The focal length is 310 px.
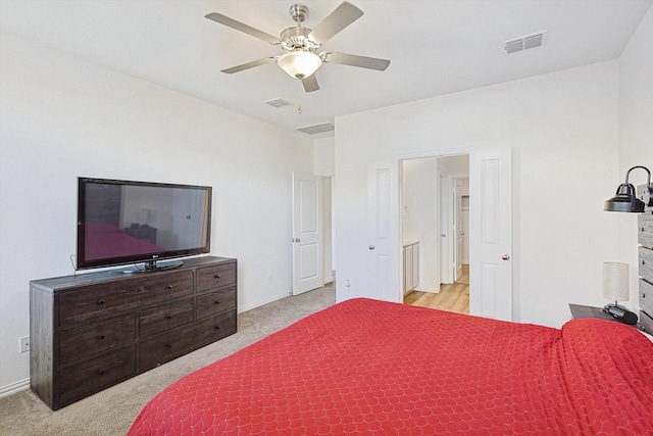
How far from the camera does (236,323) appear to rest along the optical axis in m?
3.59

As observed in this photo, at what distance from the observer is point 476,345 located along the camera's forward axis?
5.56ft

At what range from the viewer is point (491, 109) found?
346 cm

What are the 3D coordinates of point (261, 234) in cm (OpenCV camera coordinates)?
(-98, 25, 471)

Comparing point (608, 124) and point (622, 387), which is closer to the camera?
point (622, 387)

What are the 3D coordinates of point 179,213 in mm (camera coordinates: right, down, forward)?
(-1558, -43, 3273)

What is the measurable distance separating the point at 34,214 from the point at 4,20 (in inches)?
56.2

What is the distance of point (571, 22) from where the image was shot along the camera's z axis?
2309mm

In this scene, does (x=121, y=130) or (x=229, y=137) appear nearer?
(x=121, y=130)

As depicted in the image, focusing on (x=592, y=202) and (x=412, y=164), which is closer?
(x=592, y=202)

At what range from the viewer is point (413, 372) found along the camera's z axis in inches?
55.7

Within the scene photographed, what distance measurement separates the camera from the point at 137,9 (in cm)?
212

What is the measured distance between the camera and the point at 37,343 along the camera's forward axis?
7.77ft

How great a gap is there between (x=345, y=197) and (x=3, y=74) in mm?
3593

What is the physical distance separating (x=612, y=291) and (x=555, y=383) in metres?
1.57

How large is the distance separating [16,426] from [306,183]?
14.1ft

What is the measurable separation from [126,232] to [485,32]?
345 centimetres

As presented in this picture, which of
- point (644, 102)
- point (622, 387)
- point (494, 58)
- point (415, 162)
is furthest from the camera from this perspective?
point (415, 162)

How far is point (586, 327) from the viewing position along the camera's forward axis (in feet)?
5.18

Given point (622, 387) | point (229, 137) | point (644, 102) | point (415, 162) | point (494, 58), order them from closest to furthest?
point (622, 387)
point (644, 102)
point (494, 58)
point (229, 137)
point (415, 162)

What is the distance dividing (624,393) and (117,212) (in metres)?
3.40

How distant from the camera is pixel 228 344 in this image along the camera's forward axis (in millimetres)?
3281

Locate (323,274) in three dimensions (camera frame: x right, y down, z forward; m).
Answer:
(-0.05, 1.08, 5.97)
